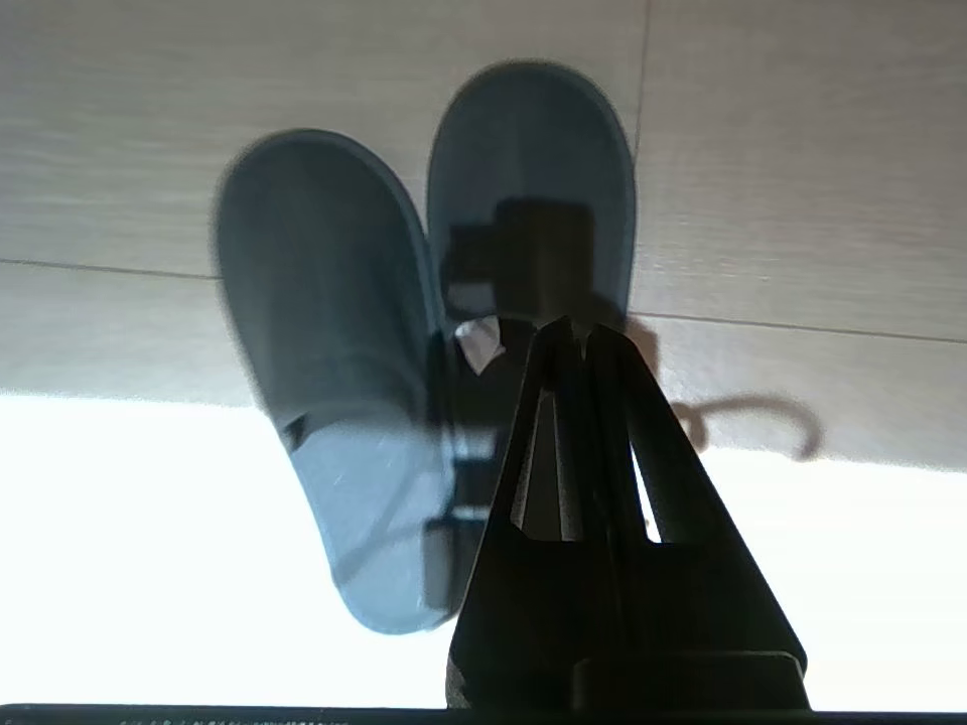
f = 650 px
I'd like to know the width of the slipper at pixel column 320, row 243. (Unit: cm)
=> 9.6
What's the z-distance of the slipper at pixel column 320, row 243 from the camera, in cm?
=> 34.1
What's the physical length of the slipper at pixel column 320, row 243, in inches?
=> 10.8
